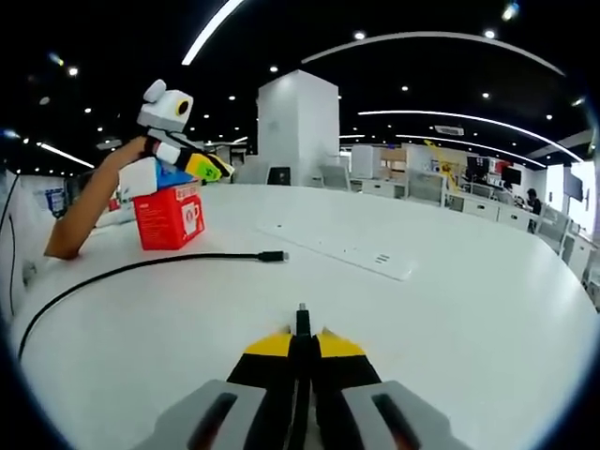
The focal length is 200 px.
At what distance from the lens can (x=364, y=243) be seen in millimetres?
285

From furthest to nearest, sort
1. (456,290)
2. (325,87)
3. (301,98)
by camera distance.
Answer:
(325,87)
(301,98)
(456,290)

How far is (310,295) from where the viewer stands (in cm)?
17.1

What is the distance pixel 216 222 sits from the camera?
0.400 m

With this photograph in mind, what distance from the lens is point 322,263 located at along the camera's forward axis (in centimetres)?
22.9

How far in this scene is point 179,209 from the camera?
262 millimetres

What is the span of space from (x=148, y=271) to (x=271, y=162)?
123.61 inches

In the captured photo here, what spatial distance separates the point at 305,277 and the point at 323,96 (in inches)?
134.64

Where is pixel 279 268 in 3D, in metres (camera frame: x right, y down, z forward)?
(-0.024, 0.036, 0.218)

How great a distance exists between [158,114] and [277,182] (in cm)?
267.6

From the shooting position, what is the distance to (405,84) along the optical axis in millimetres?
2543

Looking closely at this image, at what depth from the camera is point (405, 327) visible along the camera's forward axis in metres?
0.125

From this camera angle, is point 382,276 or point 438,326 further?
point 382,276

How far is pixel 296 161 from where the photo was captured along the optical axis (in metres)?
2.691

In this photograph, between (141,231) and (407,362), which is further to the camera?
(141,231)

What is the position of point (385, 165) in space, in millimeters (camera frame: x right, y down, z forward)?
(1226, -1039, 2575)

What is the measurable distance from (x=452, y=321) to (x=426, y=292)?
1.86 inches

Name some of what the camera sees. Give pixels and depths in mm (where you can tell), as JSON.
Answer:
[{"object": "small dark plug", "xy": [273, 254], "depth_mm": 230}, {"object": "data cable", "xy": [132, 268]}, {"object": "white power strip", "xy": [343, 248], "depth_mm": 267}, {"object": "red box", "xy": [171, 217], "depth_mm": 247}]
